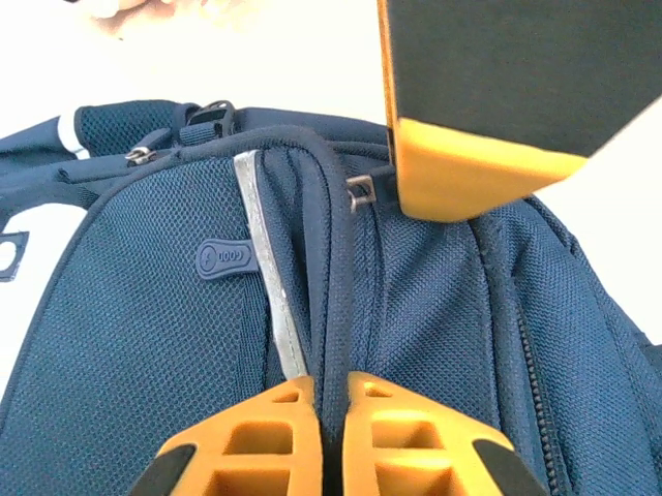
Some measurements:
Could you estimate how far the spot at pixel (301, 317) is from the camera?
Looks like 0.109 m.

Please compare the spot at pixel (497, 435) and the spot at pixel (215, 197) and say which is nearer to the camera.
It's the spot at pixel (497, 435).

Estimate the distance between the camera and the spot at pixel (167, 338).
Roughly 0.138 m.

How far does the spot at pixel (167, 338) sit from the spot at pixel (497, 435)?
I get 0.110 m.

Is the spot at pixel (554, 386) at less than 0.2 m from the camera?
Yep

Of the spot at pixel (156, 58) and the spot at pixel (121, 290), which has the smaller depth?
The spot at pixel (121, 290) is closer.

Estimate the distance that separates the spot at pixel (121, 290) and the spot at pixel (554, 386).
Just about 0.144 m.

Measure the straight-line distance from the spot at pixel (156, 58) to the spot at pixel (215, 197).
0.285 m or so.

